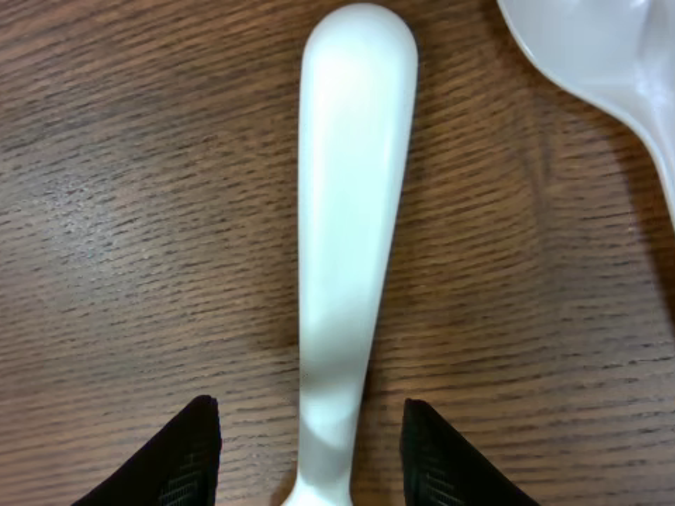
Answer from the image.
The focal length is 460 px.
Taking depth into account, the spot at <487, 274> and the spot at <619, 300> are 1.1 in apart.
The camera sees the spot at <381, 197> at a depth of 3.6 in.
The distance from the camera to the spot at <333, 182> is 3.5 in.
